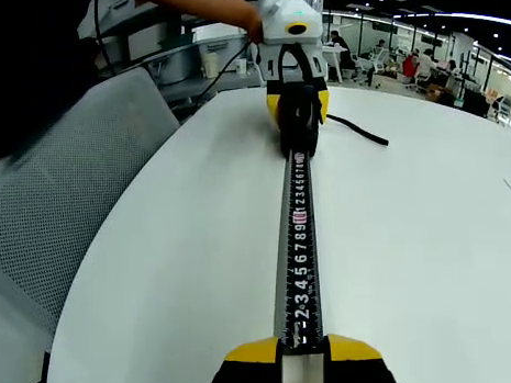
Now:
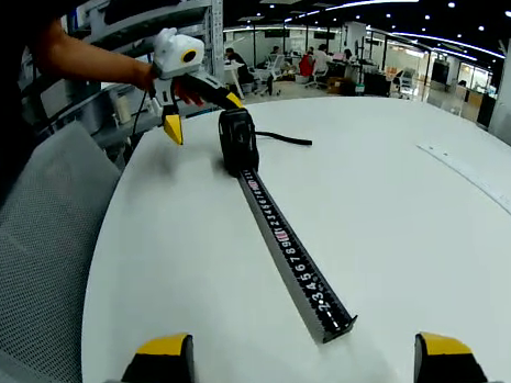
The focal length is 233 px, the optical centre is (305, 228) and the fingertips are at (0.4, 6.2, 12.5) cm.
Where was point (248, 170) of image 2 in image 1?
[303, 152]
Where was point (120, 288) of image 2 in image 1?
[126, 242]
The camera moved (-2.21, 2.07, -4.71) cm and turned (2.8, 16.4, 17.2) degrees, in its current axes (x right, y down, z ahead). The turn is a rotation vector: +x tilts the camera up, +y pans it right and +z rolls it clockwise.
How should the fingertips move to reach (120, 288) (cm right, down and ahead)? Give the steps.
Same point in image 1: (126, 242)
Lens distortion: significant, but it mostly cancels in the depth
Corrected for the turn = (126, 242) rotated by (-2.8, -16.4, -17.2) degrees = (4, 343)
Parallax in x = 4 - 120 = -116 px
Pixels from centre = 4 - 305 = -301 px
Depth = (focal length * move right - pixels from centre * move ahead) / parallax = (233 * (-2.21) - (-301) * (-4.71)) / (-116) = (-514.93 - 1417.71) / (-116) = -1932.64 / (-116) = 16.7 cm
Right of the camera ~ -17.9 cm
Down from the camera ~ 5.8 cm
From the fingertips = (right, down, depth) - fingertips = (-17.9, 5.8, 16.7) - (0.4, 6.2, 12.5) = (-18.3, -0.4, 4.2) cm
Between the fingers? no
